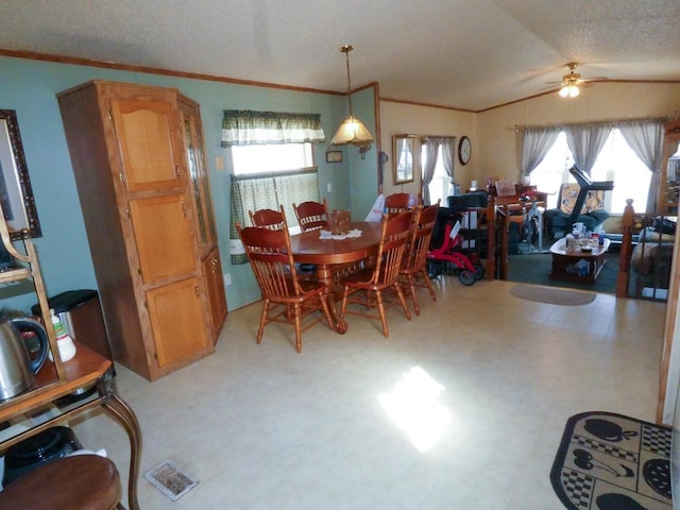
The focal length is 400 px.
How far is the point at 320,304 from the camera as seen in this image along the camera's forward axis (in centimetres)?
358

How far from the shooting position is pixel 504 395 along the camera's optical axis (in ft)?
7.66

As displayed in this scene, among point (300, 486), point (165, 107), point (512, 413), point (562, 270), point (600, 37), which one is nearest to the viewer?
point (300, 486)

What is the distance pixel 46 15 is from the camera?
213 centimetres

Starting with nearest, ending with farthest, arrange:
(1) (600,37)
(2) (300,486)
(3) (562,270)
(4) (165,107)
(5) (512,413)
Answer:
(2) (300,486) < (5) (512,413) < (4) (165,107) < (1) (600,37) < (3) (562,270)

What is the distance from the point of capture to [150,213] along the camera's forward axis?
259 cm

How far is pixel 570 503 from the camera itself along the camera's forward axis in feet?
5.24

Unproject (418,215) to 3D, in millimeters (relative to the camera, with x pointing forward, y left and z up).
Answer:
(3320, -656, 335)

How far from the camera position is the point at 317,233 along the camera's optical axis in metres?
3.82

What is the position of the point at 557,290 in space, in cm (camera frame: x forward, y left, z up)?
(406, -223, -37)

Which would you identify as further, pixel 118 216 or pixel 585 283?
pixel 585 283

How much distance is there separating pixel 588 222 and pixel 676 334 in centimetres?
509

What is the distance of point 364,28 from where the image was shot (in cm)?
304

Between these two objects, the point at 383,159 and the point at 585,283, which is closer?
the point at 585,283

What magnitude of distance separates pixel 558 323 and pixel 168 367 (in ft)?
10.1

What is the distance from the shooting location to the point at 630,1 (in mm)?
2721

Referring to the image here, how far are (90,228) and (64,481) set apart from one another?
2.07 meters

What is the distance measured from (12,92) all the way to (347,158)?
140 inches

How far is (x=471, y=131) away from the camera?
8062mm

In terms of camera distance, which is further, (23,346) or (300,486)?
(300,486)

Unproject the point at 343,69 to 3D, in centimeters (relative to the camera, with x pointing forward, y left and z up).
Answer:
(408, -4, 192)

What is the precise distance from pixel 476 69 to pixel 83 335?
4.87 metres

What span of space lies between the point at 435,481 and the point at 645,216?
3.23 m
